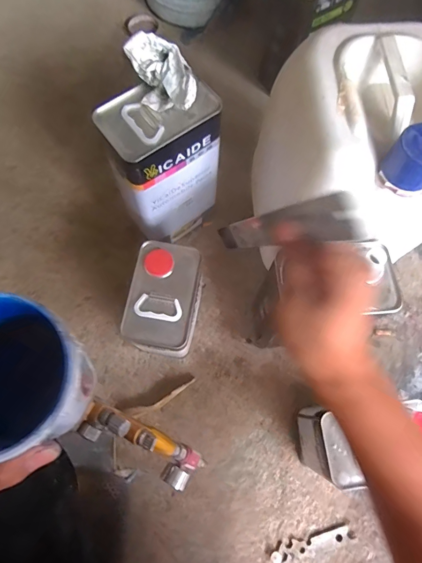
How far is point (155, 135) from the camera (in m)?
0.59
